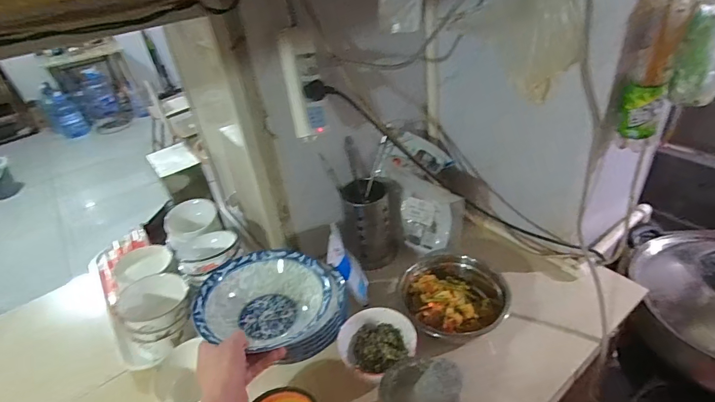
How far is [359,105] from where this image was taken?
2.360 feet

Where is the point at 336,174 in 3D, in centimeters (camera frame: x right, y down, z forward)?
(-4.2, -5.3, 81.5)

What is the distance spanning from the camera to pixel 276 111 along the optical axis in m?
0.718

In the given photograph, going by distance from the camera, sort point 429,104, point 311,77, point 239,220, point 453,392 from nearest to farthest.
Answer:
1. point 453,392
2. point 311,77
3. point 429,104
4. point 239,220

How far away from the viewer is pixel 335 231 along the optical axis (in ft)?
2.504

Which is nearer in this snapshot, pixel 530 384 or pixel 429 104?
pixel 530 384

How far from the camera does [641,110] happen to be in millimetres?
632

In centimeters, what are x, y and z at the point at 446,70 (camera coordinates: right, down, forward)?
(19.2, -28.1, 86.8)

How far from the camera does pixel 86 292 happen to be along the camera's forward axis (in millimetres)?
1150

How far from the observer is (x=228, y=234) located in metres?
0.804

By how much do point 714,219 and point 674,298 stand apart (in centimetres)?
85.4

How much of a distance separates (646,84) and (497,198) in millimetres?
379

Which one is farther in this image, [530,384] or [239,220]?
[239,220]

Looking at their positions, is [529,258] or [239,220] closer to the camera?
[529,258]

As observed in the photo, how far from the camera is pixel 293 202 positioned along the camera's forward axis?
0.825 metres

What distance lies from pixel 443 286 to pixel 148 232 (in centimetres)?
69.8

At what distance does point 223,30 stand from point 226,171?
1.527 ft

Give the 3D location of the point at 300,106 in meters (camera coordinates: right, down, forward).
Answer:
(-0.093, -0.153, 0.656)

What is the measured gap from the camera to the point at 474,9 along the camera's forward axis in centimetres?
72.3

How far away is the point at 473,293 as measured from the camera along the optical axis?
2.497 feet

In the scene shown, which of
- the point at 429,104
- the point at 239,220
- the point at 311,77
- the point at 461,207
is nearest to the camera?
the point at 311,77

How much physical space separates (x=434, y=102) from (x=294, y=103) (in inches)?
15.22

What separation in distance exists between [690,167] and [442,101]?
3.576 feet
